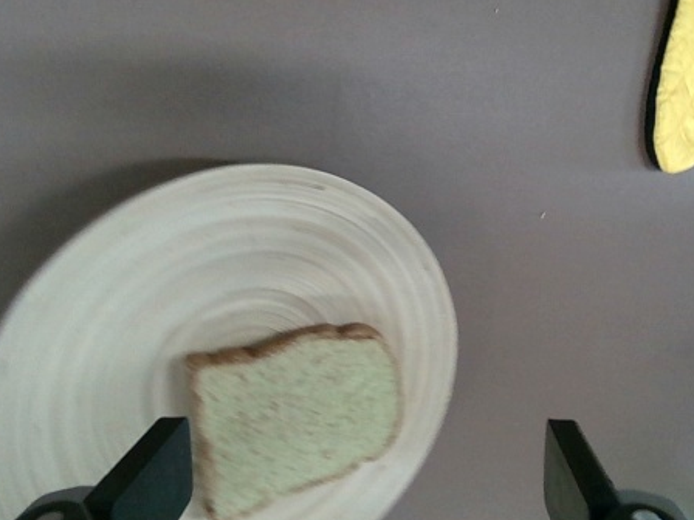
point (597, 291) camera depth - 23 inches
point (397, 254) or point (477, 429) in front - Point (397, 254)
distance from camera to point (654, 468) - 28 inches
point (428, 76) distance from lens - 17 inches
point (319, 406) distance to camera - 17 inches
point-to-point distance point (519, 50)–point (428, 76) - 4 inches
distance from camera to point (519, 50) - 18 inches
